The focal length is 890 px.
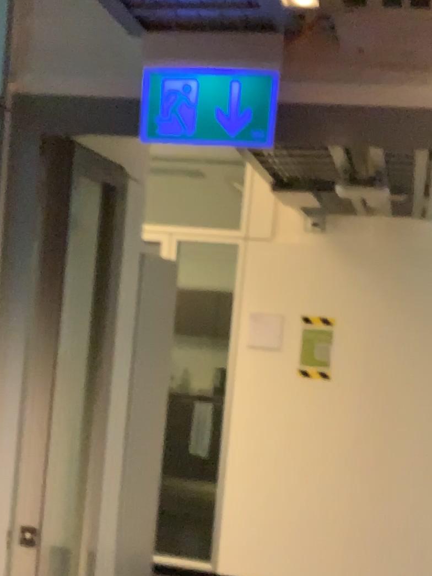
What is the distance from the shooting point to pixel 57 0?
219cm

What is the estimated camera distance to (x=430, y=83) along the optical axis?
6.61 ft

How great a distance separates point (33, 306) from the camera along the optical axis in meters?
2.33

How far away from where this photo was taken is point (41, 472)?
2486 mm

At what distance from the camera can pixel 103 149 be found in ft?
9.60

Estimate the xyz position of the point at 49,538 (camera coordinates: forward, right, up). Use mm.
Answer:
(2545, -486, -730)

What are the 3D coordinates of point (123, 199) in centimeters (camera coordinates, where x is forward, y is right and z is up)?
(313, -32, 31)

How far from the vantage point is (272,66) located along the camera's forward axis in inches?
80.2

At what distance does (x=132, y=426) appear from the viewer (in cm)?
353

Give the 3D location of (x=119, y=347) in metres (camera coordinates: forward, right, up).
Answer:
(3.19, -0.35, -0.22)

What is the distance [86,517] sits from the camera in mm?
2657

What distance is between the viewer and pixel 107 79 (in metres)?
2.16
